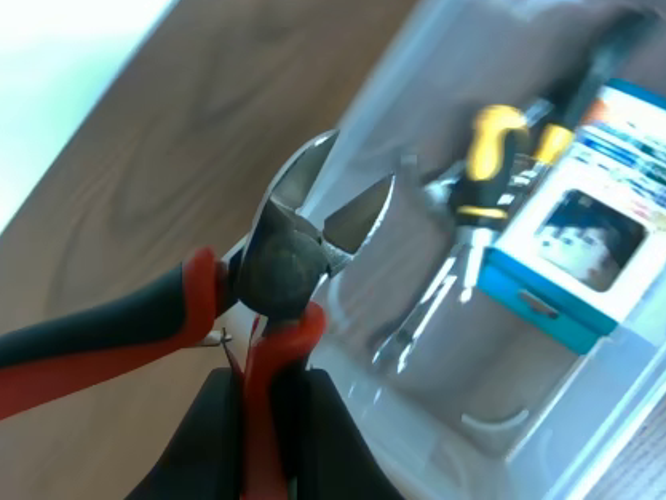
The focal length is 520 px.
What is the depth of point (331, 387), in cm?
8.5
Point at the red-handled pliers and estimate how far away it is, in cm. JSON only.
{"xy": [67, 353], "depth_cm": 8.1}
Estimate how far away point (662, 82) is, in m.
0.315
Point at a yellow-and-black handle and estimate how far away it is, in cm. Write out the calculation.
Position in the image: (500, 141)
Edge pixels: (477, 224), (508, 106)
Apparent size = sqrt((508 - 477)**2 + (224 - 106)**2) = 122 px
Actual size ~ 7.2 cm
Depth = focal length * actual size / apparent size = 520 * 7.2 / 122 = 30.7 cm
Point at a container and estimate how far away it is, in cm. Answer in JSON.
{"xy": [511, 414], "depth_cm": 31.3}
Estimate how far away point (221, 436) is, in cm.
6.8
